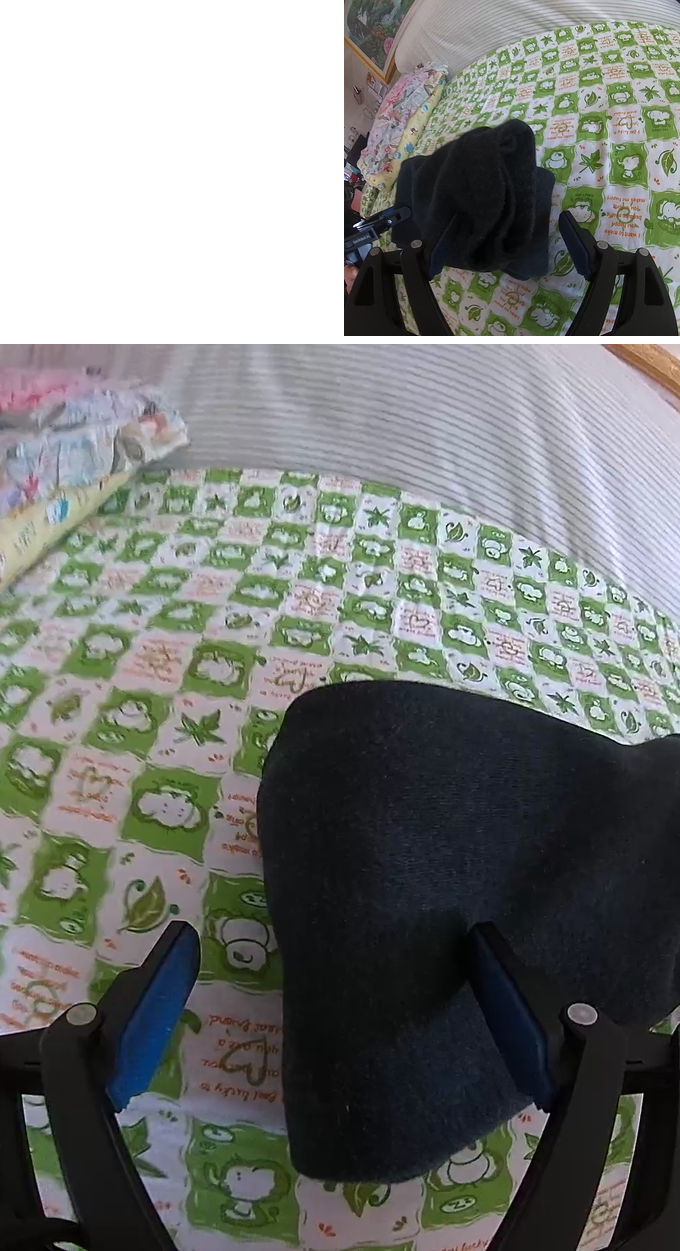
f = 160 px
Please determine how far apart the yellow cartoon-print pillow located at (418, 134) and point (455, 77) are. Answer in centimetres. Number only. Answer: 25.1
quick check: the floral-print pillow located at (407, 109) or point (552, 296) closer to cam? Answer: point (552, 296)
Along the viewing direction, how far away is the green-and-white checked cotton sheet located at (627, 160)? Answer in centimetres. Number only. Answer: 12.2
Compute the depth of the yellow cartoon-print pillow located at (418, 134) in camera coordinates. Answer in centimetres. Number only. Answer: 50.2
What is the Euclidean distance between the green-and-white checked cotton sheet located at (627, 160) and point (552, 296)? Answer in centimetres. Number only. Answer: 13.9
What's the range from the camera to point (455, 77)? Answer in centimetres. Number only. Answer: 49.5
